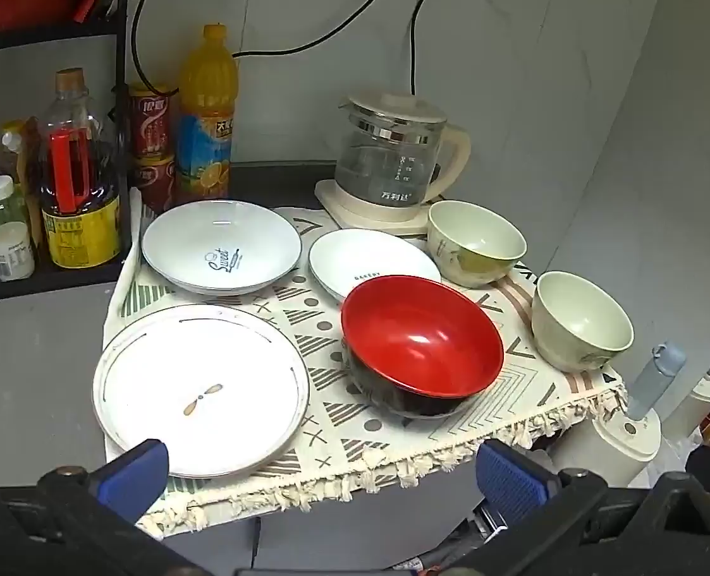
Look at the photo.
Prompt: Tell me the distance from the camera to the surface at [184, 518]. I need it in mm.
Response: roughly 326 mm

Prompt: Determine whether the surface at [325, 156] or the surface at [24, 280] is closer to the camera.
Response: the surface at [24, 280]

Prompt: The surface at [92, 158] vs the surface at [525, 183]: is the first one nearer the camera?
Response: yes

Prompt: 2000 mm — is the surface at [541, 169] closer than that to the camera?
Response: yes

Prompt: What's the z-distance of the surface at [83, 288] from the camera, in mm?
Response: roughly 499 mm

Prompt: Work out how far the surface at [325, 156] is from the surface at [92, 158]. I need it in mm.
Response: roughly 426 mm

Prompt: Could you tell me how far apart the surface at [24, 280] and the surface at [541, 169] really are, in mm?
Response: roughly 1062 mm

